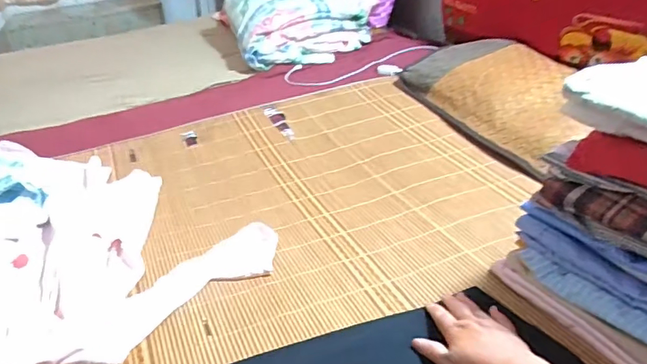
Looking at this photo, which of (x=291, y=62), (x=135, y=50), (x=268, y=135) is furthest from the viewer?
(x=135, y=50)

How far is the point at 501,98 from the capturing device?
1088 mm

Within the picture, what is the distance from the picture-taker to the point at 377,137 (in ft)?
3.660

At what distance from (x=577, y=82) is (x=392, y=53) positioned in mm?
957

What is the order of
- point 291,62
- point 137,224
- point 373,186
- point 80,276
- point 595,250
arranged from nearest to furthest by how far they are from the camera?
1. point 595,250
2. point 80,276
3. point 137,224
4. point 373,186
5. point 291,62

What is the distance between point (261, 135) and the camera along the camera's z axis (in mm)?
1119

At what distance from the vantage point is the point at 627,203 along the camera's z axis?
570 mm

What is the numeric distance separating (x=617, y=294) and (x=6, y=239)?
90.8 cm

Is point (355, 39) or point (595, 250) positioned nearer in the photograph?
point (595, 250)

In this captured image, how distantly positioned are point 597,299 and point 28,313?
73.5 cm

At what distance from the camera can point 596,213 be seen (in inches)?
23.28

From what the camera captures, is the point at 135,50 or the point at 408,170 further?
the point at 135,50

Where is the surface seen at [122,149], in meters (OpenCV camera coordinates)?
(-0.469, -0.076, 1.058)

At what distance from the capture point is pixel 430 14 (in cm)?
174.4

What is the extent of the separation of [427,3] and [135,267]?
1.416 metres

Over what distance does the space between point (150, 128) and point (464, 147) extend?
2.496 feet

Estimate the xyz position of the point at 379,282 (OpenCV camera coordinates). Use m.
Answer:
(0.080, 0.149, 0.714)

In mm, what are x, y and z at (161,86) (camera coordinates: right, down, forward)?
(-514, -300, 1462)

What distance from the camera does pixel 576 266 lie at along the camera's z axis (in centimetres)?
62.6

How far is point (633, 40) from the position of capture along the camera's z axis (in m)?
1.069

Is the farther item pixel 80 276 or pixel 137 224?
pixel 137 224

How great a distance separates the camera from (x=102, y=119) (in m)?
1.283

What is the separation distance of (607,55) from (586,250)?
675 mm
